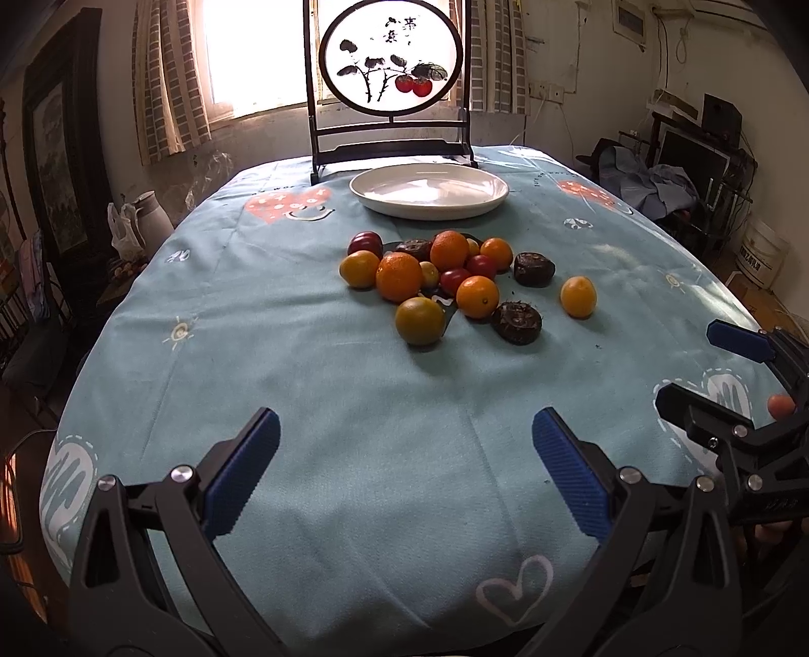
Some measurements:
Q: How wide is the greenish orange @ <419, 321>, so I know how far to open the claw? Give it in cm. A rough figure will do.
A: I'd say 4 cm.
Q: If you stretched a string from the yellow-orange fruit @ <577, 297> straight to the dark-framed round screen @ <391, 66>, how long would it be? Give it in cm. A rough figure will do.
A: Around 60 cm.
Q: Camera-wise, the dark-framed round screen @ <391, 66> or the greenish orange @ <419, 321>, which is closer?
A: The greenish orange is closer to the camera.
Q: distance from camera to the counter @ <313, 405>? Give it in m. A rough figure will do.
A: 0.21 m or so.
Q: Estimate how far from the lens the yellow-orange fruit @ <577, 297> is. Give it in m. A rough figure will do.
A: I'd estimate 0.26 m.
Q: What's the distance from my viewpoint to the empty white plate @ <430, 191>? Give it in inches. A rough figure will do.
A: 20 in or so.
